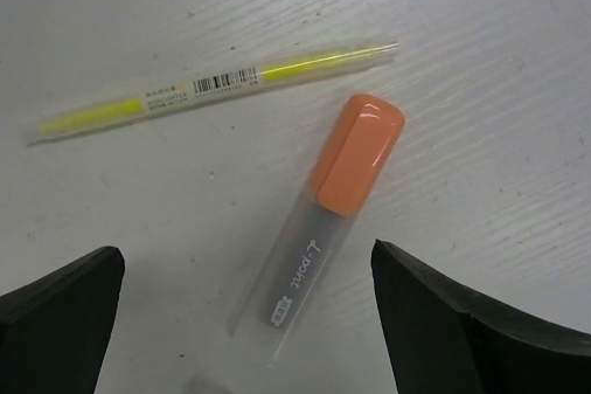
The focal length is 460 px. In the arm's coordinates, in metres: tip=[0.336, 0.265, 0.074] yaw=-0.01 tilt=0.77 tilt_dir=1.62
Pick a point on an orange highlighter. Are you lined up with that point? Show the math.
Orange highlighter: pixel (370, 124)
Spot straight below the gripper: (257, 229)
Offset right in the picture ≈ 0.045 m
Offset up in the picture ≈ 0.042 m
Picture right, in the arm's axes = (cos(yaw), sin(yaw)) = (cos(-0.01), sin(-0.01)) = (1.000, -0.010)
Picture up, in the arm's axes = (-sin(yaw), cos(yaw)) = (0.010, 1.000)
Move = offset right * picture right + offset up * picture up = 0.045 * (1.000, -0.010) + 0.042 * (0.010, 1.000) = (0.045, 0.042) m
Goal = tip + move = (0.336, 0.265) + (0.045, 0.042) = (0.381, 0.307) m
Distance to move = sqrt(0.045^2 + 0.042^2) = 0.062 m
Lined up (within 0.02 m)? 0.062 >= 0.02, so no
